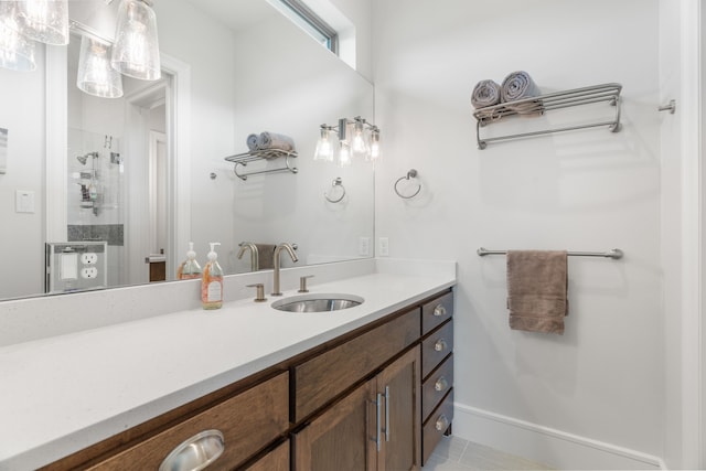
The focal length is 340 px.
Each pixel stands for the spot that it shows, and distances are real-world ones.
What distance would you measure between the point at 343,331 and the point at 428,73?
1688 mm

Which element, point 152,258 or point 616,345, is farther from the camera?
point 616,345

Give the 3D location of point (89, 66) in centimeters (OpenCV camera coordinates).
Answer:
(-75, -48, 96)

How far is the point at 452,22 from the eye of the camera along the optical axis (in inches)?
76.2

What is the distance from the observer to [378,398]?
1.12 metres

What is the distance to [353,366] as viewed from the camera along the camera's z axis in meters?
1.01

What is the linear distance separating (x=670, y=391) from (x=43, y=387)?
79.9 inches

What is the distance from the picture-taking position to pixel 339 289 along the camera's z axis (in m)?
1.63

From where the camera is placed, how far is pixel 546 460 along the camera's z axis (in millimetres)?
1652

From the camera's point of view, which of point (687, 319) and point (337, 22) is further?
point (337, 22)

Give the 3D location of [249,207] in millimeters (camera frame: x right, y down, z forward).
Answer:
(-446, -119, 1454)

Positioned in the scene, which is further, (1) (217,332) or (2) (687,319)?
(2) (687,319)

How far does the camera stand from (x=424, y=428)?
1.47 metres

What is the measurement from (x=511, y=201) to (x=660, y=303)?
0.75 metres

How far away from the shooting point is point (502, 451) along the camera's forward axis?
175 cm

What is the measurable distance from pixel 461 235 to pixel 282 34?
1389mm

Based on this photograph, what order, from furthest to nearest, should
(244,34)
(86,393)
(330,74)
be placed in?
1. (330,74)
2. (244,34)
3. (86,393)

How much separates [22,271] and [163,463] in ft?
2.21

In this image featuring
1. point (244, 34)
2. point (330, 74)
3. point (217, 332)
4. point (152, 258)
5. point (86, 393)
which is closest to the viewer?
point (86, 393)

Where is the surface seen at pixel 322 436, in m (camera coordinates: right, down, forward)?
(-0.08, 0.53, 0.88)

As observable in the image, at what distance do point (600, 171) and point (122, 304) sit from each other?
1.96 meters

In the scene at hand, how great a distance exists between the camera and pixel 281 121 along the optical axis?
1621mm

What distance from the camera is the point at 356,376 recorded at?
1027 mm
